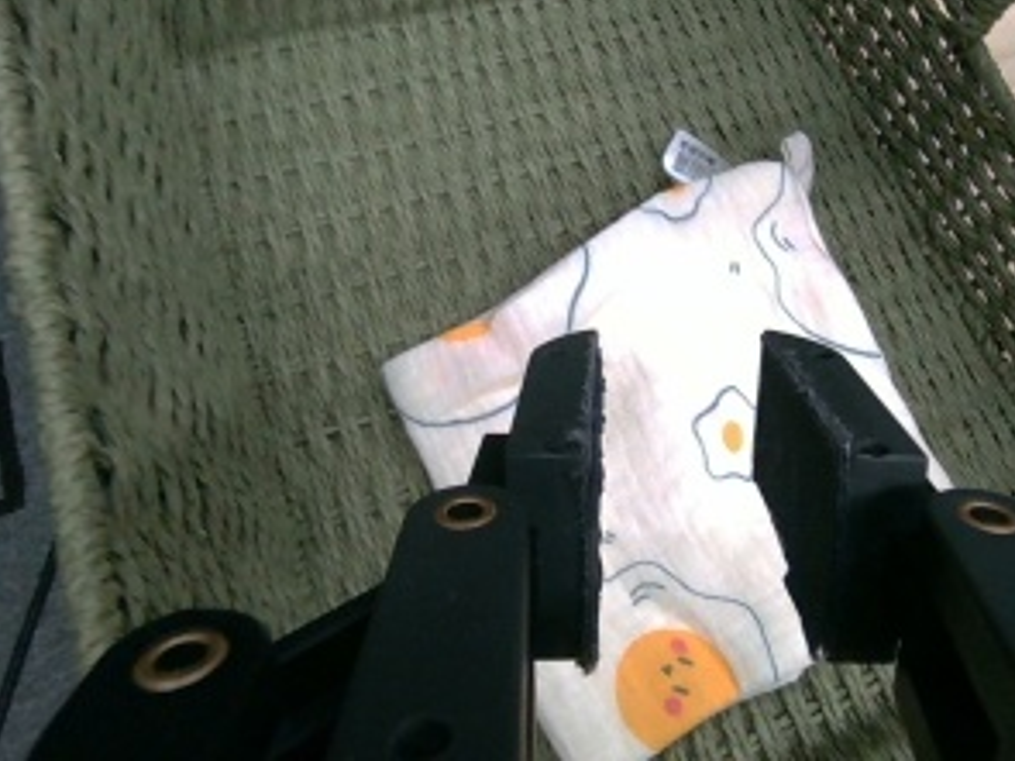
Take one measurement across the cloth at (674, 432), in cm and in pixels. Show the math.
Physical size ≈ 14.3 cm
Edges: (588, 245), (789, 679)
Apparent size = √((789 − 588)² + (679 − 245)²) = 478 px
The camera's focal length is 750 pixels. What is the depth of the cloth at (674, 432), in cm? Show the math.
Depth = focal length × physical size ÷ apparent size = 750 × 14.3 ÷ 478 = 22.4 cm
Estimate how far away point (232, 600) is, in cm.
16.8
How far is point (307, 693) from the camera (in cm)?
6.4
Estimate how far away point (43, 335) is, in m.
0.129
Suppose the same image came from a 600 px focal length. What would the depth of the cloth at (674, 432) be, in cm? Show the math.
Depth = focal length × physical size ÷ apparent size = 600 × 14.3 ÷ 478 = 17.9 cm
